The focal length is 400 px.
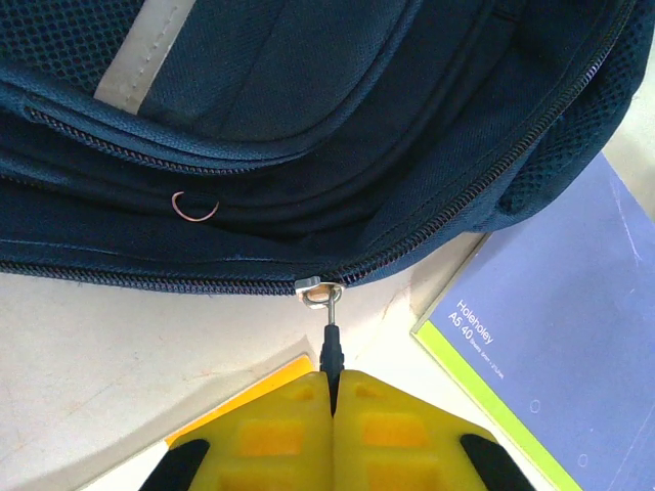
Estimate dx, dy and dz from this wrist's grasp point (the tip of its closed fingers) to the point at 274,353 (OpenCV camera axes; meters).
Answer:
(-0.023, 0.010, 0.069)

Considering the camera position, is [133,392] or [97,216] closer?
[97,216]

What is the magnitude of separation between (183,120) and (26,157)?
47 mm

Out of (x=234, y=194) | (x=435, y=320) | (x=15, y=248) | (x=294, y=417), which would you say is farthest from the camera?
(x=435, y=320)

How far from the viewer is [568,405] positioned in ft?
0.706

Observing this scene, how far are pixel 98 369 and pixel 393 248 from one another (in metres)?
0.113

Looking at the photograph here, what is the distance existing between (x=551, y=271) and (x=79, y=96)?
0.717 feet

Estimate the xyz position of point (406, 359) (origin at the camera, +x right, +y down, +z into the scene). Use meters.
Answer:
(0.036, 0.053, 0.183)

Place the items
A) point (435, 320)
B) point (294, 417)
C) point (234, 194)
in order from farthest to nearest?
1. point (435, 320)
2. point (234, 194)
3. point (294, 417)

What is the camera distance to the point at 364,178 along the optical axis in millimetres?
135

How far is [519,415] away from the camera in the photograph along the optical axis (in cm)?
20.4

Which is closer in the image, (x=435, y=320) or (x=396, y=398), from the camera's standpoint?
(x=396, y=398)

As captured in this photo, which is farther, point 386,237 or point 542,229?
point 542,229

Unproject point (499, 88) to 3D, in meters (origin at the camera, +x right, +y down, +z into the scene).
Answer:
(0.060, -0.054, 0.140)

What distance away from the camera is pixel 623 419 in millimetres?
230

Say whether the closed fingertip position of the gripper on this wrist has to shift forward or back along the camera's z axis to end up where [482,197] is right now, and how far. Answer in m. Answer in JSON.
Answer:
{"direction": "forward", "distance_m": 0.028}

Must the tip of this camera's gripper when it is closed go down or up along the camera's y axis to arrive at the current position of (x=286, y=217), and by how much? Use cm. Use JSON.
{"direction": "up", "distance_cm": 4.3}

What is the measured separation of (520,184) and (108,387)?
0.164 m

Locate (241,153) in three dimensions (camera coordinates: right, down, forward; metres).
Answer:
(-0.022, -0.022, 0.100)

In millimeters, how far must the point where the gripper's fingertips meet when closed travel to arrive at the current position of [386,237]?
43

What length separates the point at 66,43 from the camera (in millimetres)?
87

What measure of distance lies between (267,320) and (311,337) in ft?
0.066

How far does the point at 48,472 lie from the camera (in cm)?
13.5

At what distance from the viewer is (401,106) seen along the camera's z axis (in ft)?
0.457

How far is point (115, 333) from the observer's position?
5.63 inches

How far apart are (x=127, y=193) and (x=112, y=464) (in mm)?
98

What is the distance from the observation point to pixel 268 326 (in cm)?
16.2
